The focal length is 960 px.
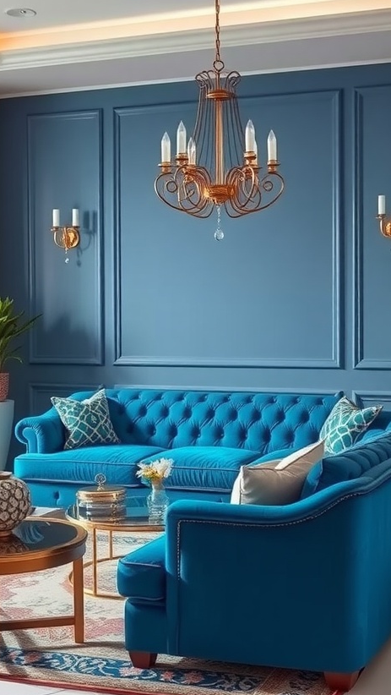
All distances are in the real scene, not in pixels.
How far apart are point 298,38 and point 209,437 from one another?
2412mm

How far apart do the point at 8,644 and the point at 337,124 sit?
3.90 meters

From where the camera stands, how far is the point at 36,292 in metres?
7.00

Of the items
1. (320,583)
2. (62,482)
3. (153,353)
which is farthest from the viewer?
(153,353)

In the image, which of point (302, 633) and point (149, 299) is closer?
point (302, 633)

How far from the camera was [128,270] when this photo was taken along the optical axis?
6.69 m

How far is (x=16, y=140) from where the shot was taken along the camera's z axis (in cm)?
702

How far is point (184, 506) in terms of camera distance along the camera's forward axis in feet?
10.4

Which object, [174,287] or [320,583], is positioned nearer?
[320,583]

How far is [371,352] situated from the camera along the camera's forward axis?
6046 mm

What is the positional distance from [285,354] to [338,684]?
11.0ft

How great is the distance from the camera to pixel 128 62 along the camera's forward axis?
607 centimetres

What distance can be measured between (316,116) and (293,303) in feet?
3.95

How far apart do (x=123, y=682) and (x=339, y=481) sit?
972 mm

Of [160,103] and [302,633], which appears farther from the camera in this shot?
[160,103]

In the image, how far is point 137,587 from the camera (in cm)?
322

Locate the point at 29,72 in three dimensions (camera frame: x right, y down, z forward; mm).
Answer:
(-1091, -1803, 6339)

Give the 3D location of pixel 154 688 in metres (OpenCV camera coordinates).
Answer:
(-0.13, 1.10, 3.11)

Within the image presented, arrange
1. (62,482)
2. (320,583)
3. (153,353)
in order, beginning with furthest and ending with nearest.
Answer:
1. (153,353)
2. (62,482)
3. (320,583)

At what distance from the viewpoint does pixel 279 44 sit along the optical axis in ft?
18.6

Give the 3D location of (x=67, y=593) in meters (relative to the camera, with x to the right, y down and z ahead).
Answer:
(-0.56, 1.07, 4.19)

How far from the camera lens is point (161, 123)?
6.57m

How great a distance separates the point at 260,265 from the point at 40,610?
3.07 metres
